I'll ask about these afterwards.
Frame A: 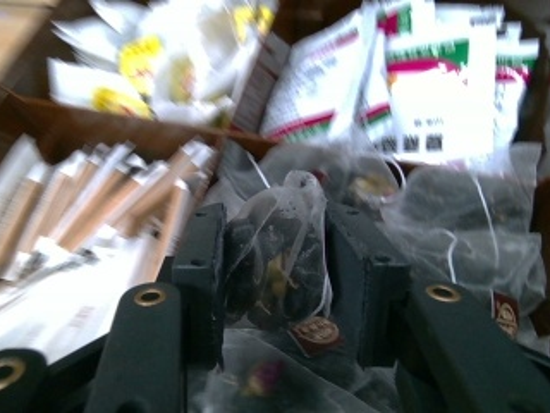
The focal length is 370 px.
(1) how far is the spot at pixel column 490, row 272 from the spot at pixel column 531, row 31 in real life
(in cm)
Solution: around 12.7 centimetres
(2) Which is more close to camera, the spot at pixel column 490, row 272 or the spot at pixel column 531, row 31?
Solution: the spot at pixel column 490, row 272
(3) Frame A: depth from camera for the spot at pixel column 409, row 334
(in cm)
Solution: around 7.2 centimetres
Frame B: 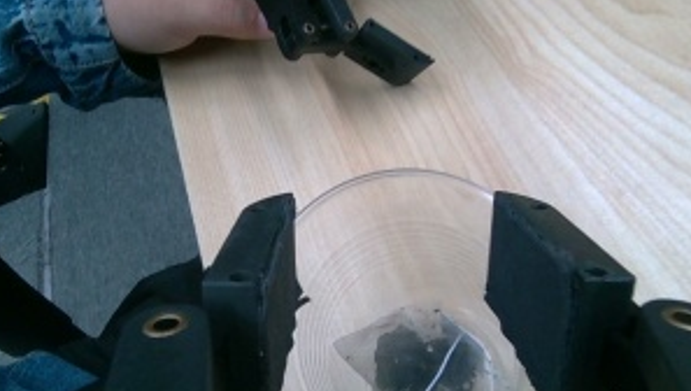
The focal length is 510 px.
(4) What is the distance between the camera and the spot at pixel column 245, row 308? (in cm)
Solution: around 7.0 centimetres
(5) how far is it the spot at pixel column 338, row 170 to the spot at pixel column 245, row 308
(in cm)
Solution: around 17.8 centimetres
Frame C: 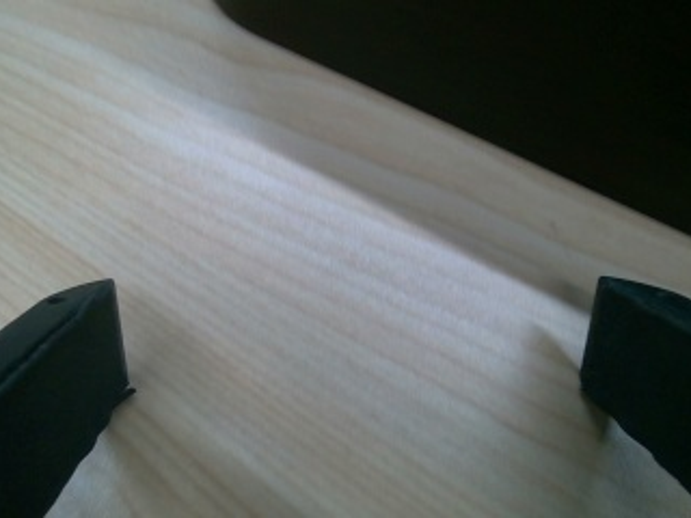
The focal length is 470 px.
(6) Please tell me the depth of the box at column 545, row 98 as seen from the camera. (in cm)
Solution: around 10.5 centimetres
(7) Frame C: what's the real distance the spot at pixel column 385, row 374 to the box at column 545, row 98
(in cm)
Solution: around 6.9 centimetres
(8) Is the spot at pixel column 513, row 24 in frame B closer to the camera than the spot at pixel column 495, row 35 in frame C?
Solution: nope
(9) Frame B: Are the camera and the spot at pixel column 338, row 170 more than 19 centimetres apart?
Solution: yep
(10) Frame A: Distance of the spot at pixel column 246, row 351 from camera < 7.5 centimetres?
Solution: nope
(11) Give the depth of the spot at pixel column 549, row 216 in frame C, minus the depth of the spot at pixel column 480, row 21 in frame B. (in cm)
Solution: -16.0 centimetres
